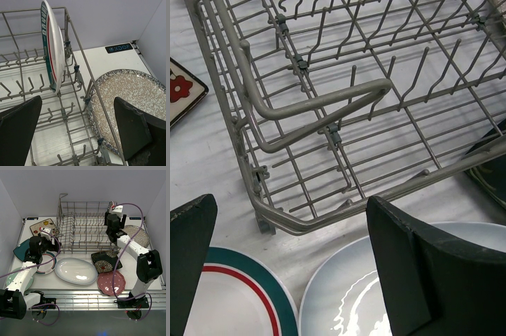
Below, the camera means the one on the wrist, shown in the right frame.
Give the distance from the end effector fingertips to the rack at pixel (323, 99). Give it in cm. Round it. 6 cm.
